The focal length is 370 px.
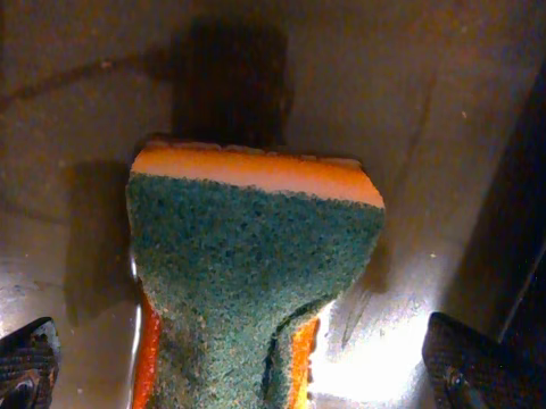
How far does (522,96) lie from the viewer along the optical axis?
99 millimetres

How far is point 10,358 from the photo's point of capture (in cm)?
7.2

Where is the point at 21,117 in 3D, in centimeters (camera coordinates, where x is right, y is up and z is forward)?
(-6.2, 2.1, 8.5)

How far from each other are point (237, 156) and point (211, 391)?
2.18 inches

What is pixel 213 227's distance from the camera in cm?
7.6

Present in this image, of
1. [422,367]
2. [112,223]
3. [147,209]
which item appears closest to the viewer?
[147,209]

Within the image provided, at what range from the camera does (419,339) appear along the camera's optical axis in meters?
0.121

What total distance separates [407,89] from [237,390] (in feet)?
0.281

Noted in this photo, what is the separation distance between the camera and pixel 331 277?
81mm

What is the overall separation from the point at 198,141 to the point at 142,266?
0.109 ft

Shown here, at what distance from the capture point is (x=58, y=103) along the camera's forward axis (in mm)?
86

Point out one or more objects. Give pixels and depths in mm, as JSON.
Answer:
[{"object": "green-and-orange sponge", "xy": [255, 261], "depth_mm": 79}]

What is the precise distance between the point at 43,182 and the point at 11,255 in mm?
24

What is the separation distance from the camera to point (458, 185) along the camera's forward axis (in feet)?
0.350

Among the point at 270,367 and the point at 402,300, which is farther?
the point at 402,300

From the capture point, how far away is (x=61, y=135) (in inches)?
3.46

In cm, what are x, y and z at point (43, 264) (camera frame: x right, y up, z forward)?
(-6.4, -1.7, 9.8)

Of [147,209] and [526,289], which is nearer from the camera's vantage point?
[147,209]
